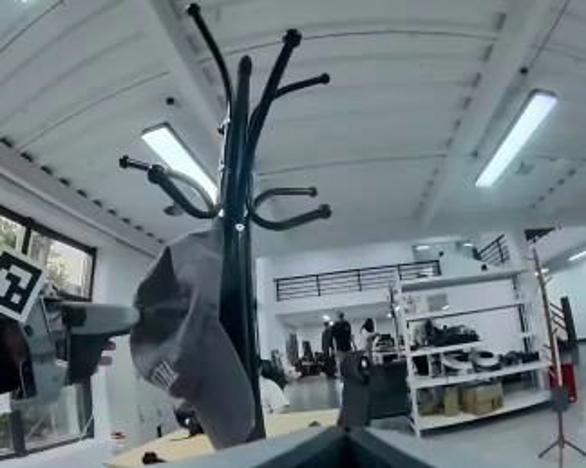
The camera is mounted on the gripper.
Q1. Say the depth of the surface at (140, 407). No need to be exact. Write numbers in words.
A1. Two hundred thirty-four centimetres.

Q2. Camera-to-surface at (165, 67) range? No need to be exact. Write numbers in words.
A2. One hundred sixty-three centimetres.

Q3. Quick one: depth of the surface at (259, 91)? No need to be exact. Write numbers in words.
A3. One hundred eighty-eight centimetres.

Q4. how far apart the surface at (503, 143) and the surface at (483, 123)
No need to be exact. Write numbers in words.
A4. Twenty-two centimetres.

Q5. Check if the surface at (120, 364) is closer to camera than the surface at (503, 143). True or false?
A5. False.

